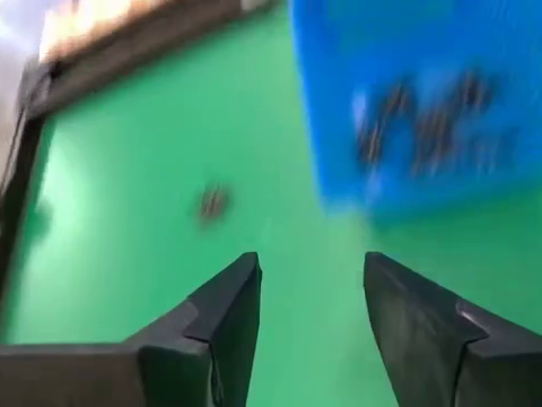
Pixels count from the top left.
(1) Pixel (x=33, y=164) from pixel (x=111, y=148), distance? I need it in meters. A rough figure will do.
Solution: 0.12 metres
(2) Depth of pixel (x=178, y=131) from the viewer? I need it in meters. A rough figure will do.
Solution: 0.31 metres
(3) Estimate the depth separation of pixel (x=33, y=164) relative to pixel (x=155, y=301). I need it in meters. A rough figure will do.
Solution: 0.14 metres
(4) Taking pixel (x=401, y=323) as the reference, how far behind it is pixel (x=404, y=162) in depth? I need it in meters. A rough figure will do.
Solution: 0.12 metres
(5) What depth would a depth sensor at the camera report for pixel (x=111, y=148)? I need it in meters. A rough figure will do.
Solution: 0.34 metres
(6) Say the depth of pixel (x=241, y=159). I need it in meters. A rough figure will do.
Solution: 0.26 metres
